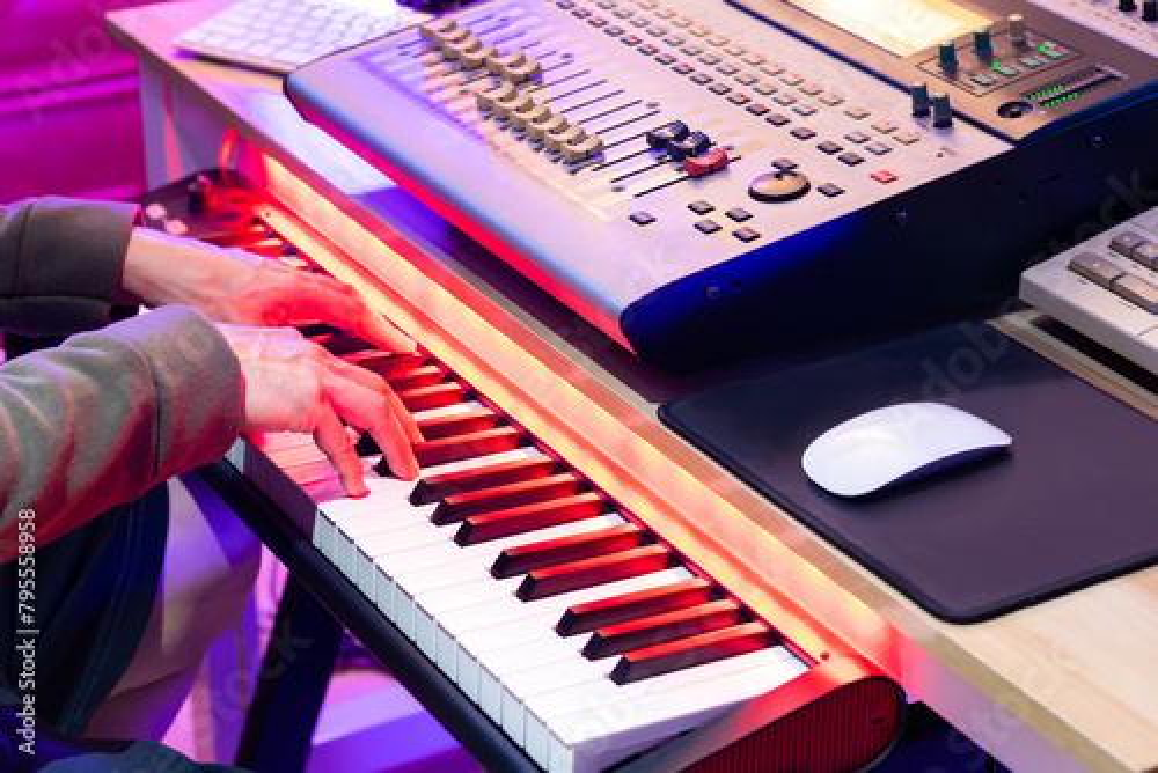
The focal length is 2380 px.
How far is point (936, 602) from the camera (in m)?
1.129
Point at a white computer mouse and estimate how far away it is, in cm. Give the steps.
Location: (897, 447)
Endpoints: (802, 464), (1006, 433)
Size in pixels = √((1006 − 802)² + (464 − 433)²) = 206 px
Actual size ≈ 10.4 cm
Depth = focal length × actual size / size in pixels = 2380 × 10.4 / 206 = 120.2 cm
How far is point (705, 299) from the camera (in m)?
1.265
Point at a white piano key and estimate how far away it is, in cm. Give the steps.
Location: (543, 612)
Endpoints: (438, 658), (682, 568)
Size in pixels = √((682 − 438)² + (658 − 568)²) = 260 px
Actual size ≈ 13.1 cm
Depth = focal length × actual size / size in pixels = 2380 × 13.1 / 260 = 119.9 cm
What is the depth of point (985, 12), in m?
1.417
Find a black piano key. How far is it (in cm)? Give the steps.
Location: (691, 651)
Endpoints: (612, 672), (770, 632)
Size in pixels = √((770 − 612)² + (672 − 632)²) = 163 px
Actual size ≈ 8.1 cm
Depth = focal length × actual size / size in pixels = 2380 × 8.1 / 163 = 118.3 cm
